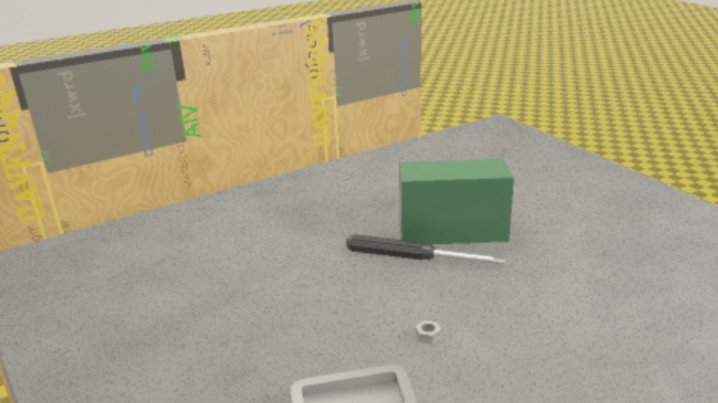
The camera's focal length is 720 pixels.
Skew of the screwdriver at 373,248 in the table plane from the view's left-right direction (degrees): 17 deg
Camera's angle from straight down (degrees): 63 deg
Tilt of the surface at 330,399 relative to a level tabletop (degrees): 1 deg
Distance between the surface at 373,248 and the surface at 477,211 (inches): 3.8 in
